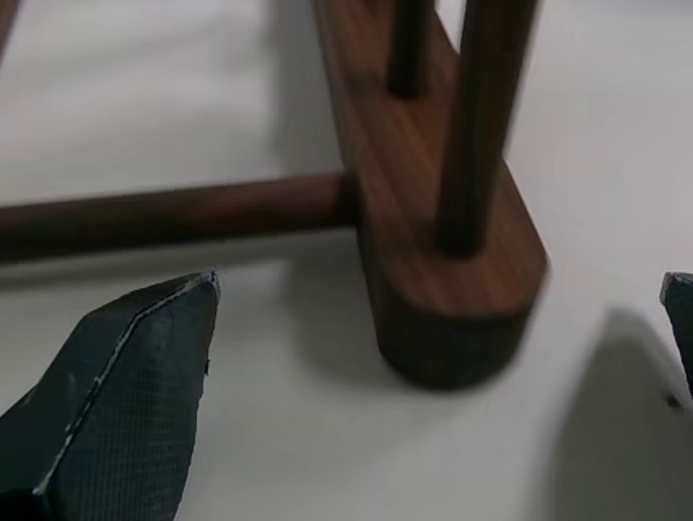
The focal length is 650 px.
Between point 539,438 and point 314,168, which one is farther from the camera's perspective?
point 314,168

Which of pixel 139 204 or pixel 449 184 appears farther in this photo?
pixel 139 204

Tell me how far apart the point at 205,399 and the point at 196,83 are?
0.260 ft

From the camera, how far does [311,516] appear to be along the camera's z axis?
8.3 centimetres

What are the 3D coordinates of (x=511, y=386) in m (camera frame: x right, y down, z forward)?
(0.025, 0.019, 0.096)

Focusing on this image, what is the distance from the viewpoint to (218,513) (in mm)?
83

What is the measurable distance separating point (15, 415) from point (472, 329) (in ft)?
0.18

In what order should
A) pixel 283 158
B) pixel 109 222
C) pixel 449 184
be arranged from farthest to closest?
pixel 283 158, pixel 109 222, pixel 449 184

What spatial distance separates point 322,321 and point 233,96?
64mm

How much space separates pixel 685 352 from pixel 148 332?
0.249 ft

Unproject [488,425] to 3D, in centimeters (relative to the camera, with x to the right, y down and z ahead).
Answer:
(2.0, 2.4, 9.2)

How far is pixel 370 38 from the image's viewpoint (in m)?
0.12

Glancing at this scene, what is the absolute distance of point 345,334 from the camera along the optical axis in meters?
0.10

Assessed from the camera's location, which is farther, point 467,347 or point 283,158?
point 283,158

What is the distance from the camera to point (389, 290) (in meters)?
0.09

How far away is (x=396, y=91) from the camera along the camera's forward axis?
112 millimetres

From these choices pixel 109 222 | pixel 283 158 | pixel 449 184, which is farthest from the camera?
pixel 283 158

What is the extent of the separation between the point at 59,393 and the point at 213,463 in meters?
0.03

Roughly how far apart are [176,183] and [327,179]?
0.03 metres

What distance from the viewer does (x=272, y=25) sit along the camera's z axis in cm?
16.2

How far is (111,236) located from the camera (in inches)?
4.18

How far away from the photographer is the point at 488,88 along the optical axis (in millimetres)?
71

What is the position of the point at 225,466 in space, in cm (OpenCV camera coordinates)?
(-1.6, 2.8, 8.7)
